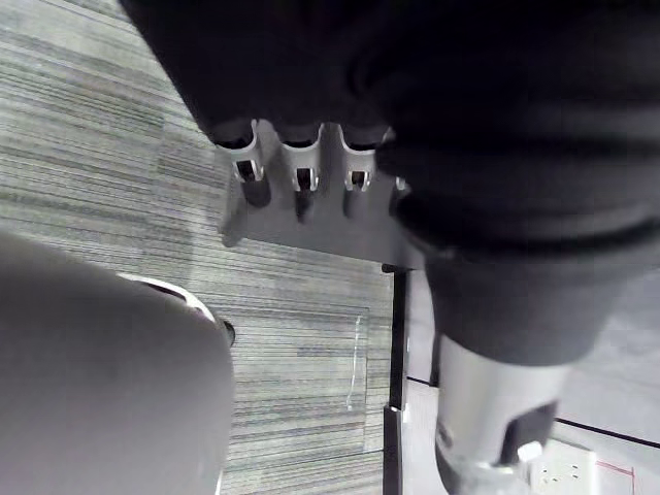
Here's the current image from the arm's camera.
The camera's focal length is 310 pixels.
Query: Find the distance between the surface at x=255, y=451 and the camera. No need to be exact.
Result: 59 centimeters.
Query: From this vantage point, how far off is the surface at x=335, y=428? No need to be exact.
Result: 67 centimeters.
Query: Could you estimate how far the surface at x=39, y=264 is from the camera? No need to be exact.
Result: 8 centimeters.
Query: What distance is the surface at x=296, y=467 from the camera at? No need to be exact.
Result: 62 centimeters.
